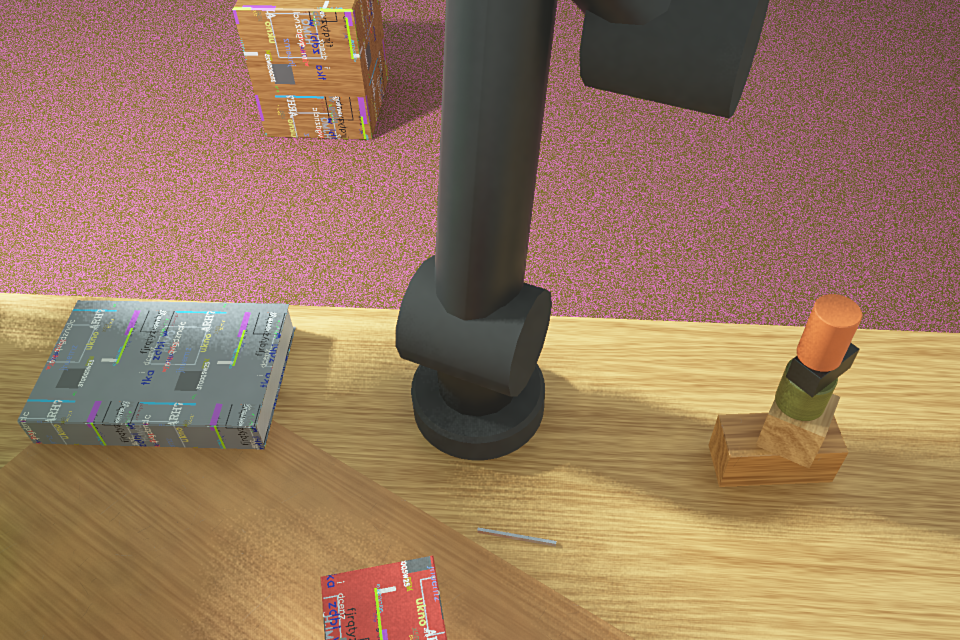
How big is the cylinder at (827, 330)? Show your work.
Actual size ≈ 5.6 cm
Edge pixels: (811, 368), (844, 296)
Size in pixels = √((844 - 811)² + (368 - 296)²) = 79 px
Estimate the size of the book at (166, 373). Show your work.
Actual size ≈ 21.9 cm
Edge pixels: (42, 370), (282, 376)
Size in pixels = √((282 - 42)² + (376 - 370)²) = 240 px
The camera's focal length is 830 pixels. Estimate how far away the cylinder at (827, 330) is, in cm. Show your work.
Depth = focal length · actual size / size in pixels = 830 · 5.6 / 79 = 58.8 cm
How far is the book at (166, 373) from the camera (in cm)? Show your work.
Depth = focal length · actual size / size in pixels = 830 · 21.9 / 240 = 75.7 cm
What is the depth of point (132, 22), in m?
2.793
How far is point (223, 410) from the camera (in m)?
0.737
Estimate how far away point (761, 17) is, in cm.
54.0
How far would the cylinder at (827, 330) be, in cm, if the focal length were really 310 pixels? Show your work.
Depth = focal length · actual size / size in pixels = 310 · 5.6 / 79 = 22.0 cm
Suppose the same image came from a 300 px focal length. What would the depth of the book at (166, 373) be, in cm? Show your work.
Depth = focal length · actual size / size in pixels = 300 · 21.9 / 240 = 27.4 cm
